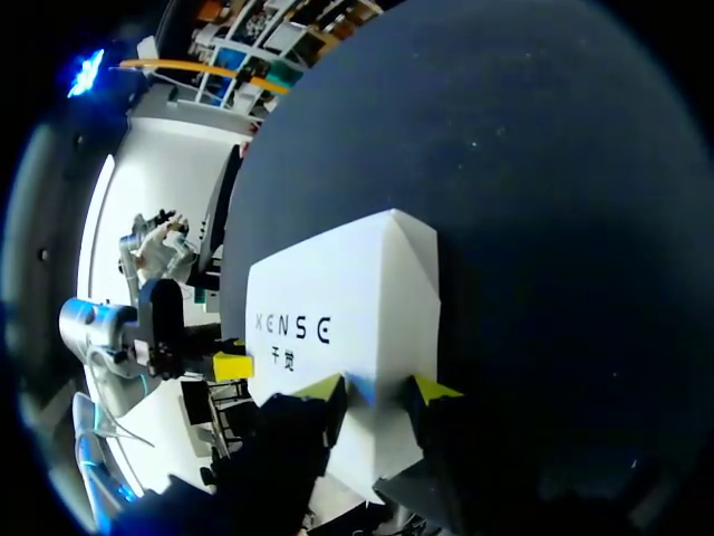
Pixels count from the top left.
[INFO] the surface at (375, 200) or the surface at (348, 396) farther away: the surface at (375, 200)
[INFO] the surface at (339, 407) depth value: 9.1 cm
[INFO] distance camera to the surface at (357, 347): 10.3 cm
[INFO] distant one of the surface at (209, 124), the surface at (563, 310): the surface at (209, 124)
